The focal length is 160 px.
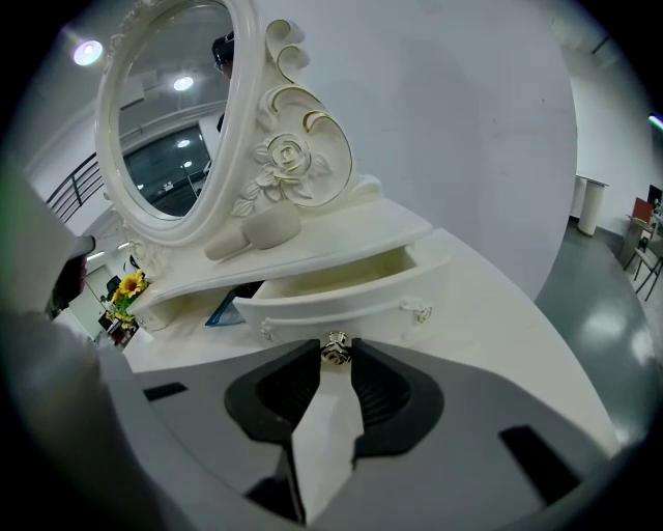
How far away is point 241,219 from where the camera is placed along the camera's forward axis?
0.24 m

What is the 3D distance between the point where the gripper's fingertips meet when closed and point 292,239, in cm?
12.1

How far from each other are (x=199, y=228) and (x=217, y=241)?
11.5 centimetres

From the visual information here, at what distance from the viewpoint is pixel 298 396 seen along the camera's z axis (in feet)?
0.25

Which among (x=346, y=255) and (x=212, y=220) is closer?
(x=346, y=255)

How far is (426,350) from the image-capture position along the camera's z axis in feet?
0.42

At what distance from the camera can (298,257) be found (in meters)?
0.14

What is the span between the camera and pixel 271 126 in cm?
16.8

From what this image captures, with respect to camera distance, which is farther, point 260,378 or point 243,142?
point 243,142

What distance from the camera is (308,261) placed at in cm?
13.1

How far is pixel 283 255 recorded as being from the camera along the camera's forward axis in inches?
6.01

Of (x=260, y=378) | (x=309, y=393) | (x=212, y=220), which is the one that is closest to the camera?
(x=260, y=378)

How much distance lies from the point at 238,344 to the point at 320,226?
20.1 cm

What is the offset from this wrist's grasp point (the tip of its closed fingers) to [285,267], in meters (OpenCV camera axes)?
(-0.037, -0.050, 0.030)

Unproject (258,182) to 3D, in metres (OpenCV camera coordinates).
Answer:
(-0.117, -0.126, 0.211)

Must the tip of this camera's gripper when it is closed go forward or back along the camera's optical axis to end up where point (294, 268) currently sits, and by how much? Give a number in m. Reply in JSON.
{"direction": "forward", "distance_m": 0.028}

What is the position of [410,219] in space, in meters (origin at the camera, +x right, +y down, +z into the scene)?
(0.075, -0.044, 0.143)

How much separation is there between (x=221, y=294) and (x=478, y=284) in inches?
18.60

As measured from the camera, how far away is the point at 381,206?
0.650 ft

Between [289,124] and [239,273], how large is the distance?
0.680 feet

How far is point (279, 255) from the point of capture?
156mm

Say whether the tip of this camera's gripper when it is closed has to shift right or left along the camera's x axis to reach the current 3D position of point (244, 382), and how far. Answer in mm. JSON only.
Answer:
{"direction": "left", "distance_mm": 31}

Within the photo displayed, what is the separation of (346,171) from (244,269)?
0.18 meters

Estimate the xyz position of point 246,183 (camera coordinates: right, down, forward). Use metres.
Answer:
(-0.139, -0.126, 0.211)

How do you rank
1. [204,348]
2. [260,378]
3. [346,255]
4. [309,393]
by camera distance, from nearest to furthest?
[260,378]
[309,393]
[346,255]
[204,348]

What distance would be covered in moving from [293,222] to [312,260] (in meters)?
0.08

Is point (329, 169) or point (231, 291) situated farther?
point (231, 291)
